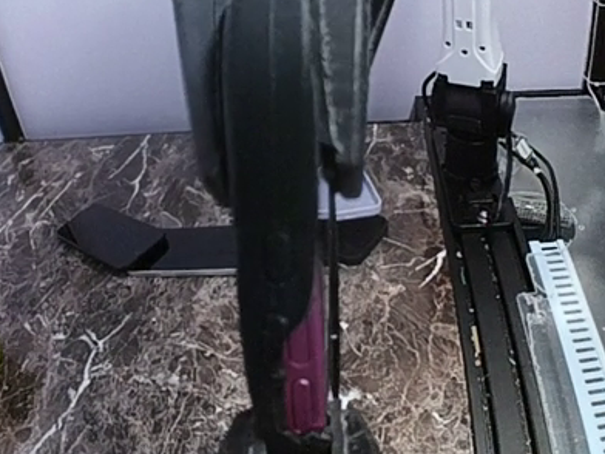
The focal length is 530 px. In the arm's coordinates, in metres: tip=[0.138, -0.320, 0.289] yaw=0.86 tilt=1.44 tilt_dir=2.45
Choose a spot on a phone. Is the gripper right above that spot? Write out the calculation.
Phone: at (309, 372)
Going straight down, the gripper lands at: (299, 432)
Gap right in the image ≈ 0.005 m
Gap up in the image ≈ -0.005 m (measured in the arm's xy plane; from this camera angle, the point appears above the landing spot)
Image right, in the arm's axes = (cos(yaw), sin(yaw)) = (cos(0.86), sin(0.86)) = (0.652, 0.758)
Image up, in the arm's axes = (-sin(yaw), cos(yaw)) = (-0.758, 0.652)
Move = gap right × image right + gap up × image up = 0.005 × (0.652, 0.758) + (-0.005) × (-0.758, 0.652) = (0.007, 0.001) m
Target = tip + move = (0.138, -0.320) + (0.007, 0.001) = (0.145, -0.319) m
Length of the move = √(0.007² + 0.001²) = 0.007 m
Lined up (within 0.02 m)? 0.007 < 0.02, so yes
